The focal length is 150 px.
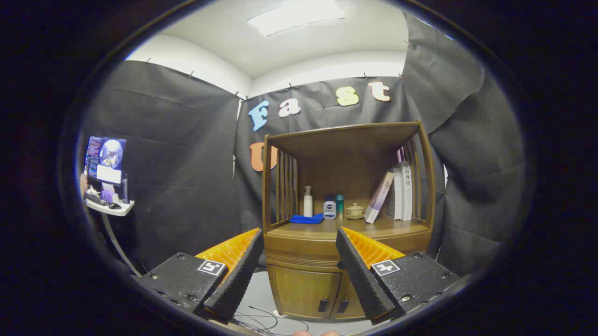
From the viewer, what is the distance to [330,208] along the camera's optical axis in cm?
81.8

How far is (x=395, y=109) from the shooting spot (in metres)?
1.033

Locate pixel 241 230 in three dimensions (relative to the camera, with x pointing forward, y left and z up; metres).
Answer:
(1.282, 0.608, -0.698)

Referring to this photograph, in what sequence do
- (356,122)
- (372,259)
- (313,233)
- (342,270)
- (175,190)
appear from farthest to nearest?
1. (356,122)
2. (175,190)
3. (313,233)
4. (342,270)
5. (372,259)

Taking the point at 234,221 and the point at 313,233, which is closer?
the point at 313,233

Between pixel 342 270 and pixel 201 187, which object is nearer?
pixel 342 270

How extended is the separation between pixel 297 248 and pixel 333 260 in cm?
13.4

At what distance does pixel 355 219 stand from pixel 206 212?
1156 mm

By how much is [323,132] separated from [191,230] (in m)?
1.279

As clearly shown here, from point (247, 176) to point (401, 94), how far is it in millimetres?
1774

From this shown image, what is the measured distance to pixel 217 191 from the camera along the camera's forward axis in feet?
3.868

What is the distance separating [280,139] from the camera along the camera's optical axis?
0.604 meters

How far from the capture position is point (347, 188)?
0.917m

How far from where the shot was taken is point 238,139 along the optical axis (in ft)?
4.813

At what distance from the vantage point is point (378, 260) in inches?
2.95

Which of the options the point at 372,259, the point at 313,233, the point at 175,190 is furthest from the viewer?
the point at 175,190

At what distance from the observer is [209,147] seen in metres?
1.179

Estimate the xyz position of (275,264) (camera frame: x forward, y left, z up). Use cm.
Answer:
(47.0, 11.0, -43.0)

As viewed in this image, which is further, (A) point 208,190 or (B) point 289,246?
(A) point 208,190

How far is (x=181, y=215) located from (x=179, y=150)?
607 mm

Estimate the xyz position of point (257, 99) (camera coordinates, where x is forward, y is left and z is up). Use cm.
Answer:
(159.7, 56.0, 98.9)

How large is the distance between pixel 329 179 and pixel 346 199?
0.577 feet

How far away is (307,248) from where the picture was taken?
1.423 feet
